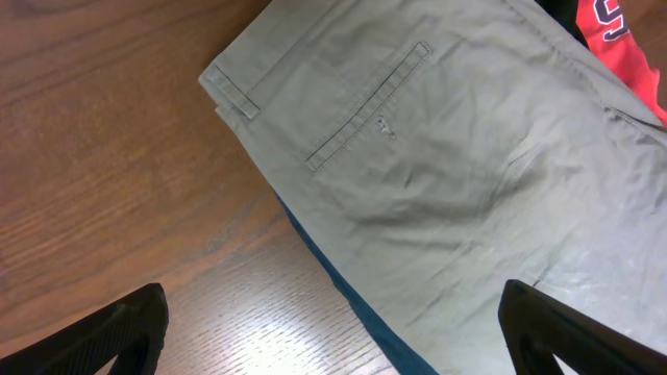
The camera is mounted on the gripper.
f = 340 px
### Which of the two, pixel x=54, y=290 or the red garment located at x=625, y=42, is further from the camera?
The more distant is the red garment located at x=625, y=42.

